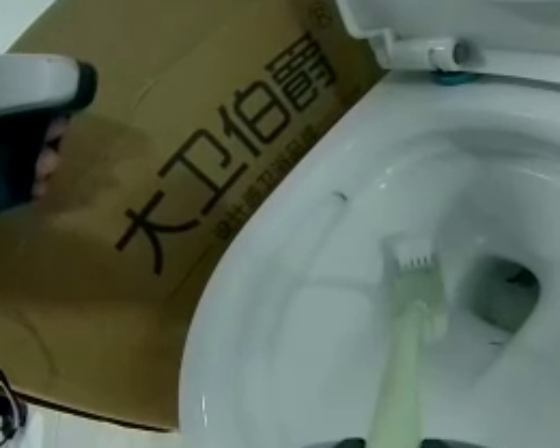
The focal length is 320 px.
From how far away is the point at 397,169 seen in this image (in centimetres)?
32.2

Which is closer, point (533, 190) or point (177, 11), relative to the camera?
point (533, 190)

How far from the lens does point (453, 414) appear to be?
253 mm

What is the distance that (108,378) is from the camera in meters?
0.404

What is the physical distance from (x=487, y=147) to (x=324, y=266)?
0.658ft

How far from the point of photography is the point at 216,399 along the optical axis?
0.234 metres

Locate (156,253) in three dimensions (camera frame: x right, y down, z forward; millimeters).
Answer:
(-145, 31, 397)

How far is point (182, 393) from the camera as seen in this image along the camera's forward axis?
0.247 meters

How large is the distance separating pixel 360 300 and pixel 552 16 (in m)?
0.302

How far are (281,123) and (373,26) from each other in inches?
6.53

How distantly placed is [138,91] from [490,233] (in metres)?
0.402

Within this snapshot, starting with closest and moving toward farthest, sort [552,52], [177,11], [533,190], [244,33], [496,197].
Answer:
[552,52] → [533,190] → [496,197] → [177,11] → [244,33]

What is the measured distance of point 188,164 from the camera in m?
0.388

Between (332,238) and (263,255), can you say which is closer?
(263,255)

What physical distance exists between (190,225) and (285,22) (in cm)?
26.2

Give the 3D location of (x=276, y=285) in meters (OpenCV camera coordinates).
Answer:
(-0.004, 0.057, 0.312)

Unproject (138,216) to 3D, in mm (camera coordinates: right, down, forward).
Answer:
(-157, -11, 378)

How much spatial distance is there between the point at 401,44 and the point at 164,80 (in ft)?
0.785

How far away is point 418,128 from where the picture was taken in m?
0.284

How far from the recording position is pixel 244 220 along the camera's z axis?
0.435 meters

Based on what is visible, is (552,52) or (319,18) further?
(319,18)

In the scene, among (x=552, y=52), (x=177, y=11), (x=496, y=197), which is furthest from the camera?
(x=177, y=11)

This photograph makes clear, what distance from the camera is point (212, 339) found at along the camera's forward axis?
266mm
